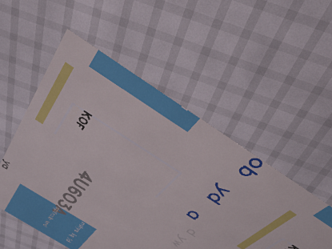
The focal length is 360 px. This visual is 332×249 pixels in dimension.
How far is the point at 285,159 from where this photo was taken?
256 mm

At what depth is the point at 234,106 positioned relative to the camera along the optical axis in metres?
0.240

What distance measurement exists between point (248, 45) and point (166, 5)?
54 millimetres

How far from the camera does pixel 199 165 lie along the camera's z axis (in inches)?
10.71

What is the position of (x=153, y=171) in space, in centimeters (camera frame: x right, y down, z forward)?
(-1.0, 3.7, 28.3)

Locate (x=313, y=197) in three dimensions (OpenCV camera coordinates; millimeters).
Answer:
(107, 53, 271)

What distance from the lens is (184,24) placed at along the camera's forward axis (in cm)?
21.6

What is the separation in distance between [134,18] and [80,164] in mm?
133

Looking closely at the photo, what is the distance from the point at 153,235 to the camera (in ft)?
1.067

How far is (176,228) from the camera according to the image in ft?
1.032

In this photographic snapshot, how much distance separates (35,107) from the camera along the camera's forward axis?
0.268 m

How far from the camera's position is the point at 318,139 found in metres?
0.244

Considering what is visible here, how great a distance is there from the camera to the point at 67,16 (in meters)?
0.224

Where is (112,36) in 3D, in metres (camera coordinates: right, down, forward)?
(-0.034, -0.056, 0.227)
